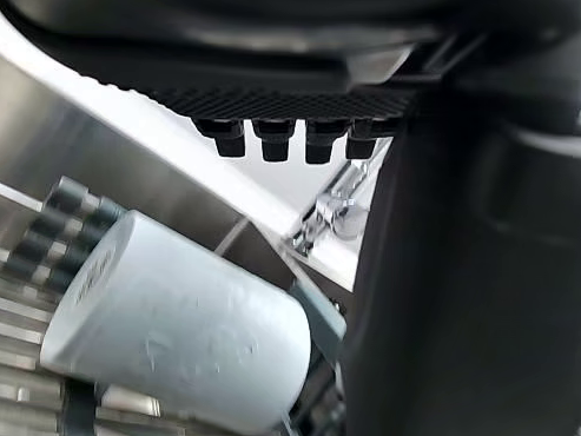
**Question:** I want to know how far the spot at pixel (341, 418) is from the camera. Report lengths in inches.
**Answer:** 8.8 in

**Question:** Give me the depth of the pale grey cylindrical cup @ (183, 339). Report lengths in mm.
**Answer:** 176 mm

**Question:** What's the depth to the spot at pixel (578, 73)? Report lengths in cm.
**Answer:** 5.0 cm

